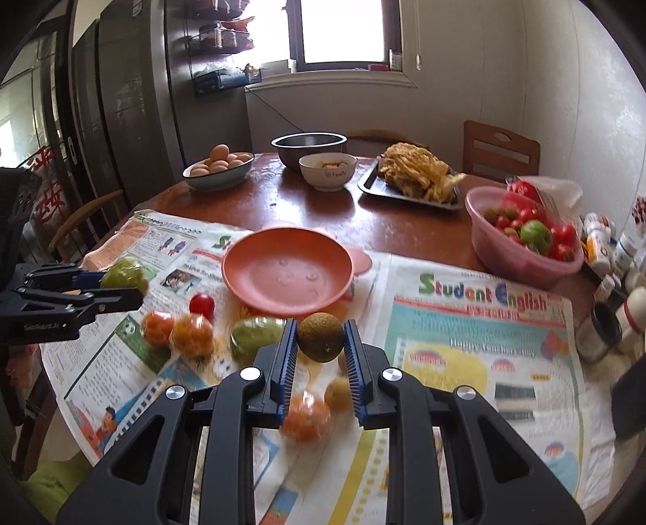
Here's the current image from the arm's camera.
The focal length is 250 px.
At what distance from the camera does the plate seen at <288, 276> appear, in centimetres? From where the picture was taken, the plate seen at <288, 276> is about 28.8 centimetres away.
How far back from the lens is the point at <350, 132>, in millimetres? Measured from the camera, the point at <350, 132> is 1149 millimetres away.
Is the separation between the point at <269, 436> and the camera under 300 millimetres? Yes.
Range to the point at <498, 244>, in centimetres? The camera is separated from the point at <498, 244> by 24.2 centimetres.
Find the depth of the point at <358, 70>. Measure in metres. The point at <358, 70> has a depth from the camera of 0.927 metres.
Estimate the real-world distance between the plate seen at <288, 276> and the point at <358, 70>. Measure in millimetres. The vector from the plate seen at <288, 276> to the point at <358, 70> has a length of 1185 millimetres.
